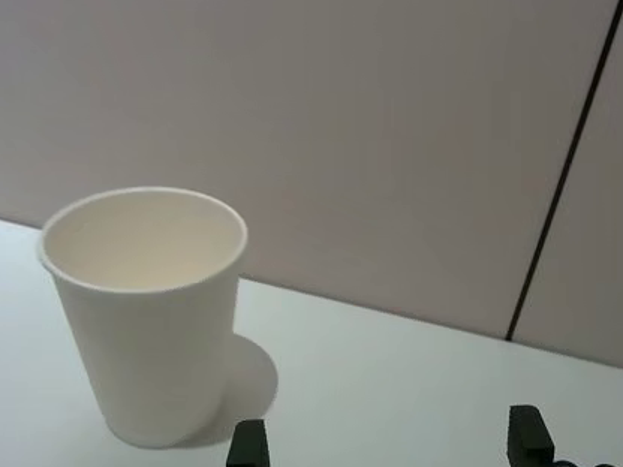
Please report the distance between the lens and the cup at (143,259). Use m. 0.310 meters
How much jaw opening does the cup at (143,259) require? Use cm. 7.9 centimeters
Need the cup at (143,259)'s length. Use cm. 12.6 centimeters
